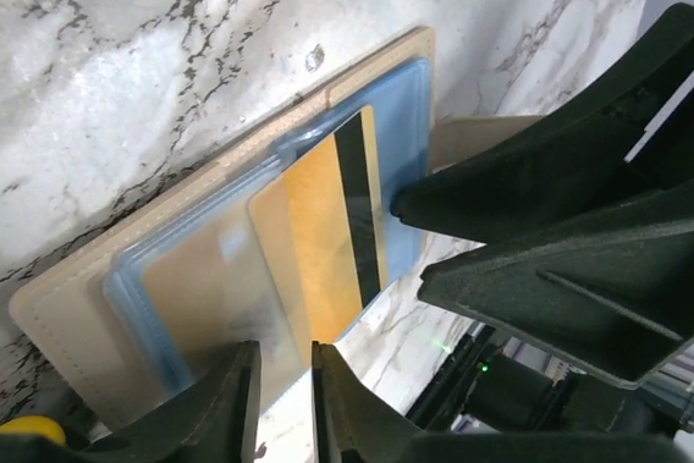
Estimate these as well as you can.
(1) The tan card holder at x=71, y=314 — left of the gripper or not?
(1) No
(2) Yes
Solution: 2
